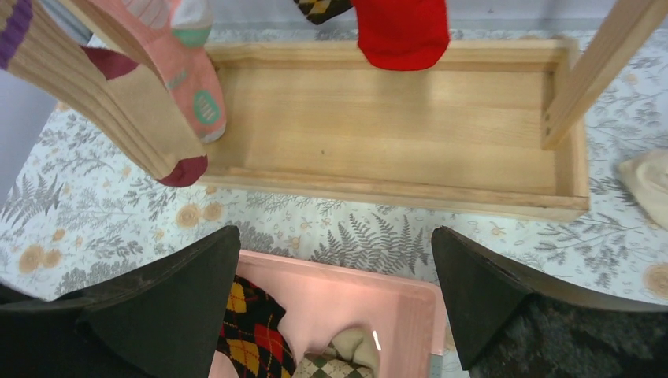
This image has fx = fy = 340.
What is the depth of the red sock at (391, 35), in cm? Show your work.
True size ≈ 7.7 cm
Opposite edges: (359, 35), (448, 35)
Apparent size = 448 − 359 = 89 px
Distance = focal length × true size / apparent size = 340 × 7.7 / 89 = 29.4 cm
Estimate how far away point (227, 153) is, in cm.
53.9
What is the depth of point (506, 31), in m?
0.53
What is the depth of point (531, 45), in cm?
45.4
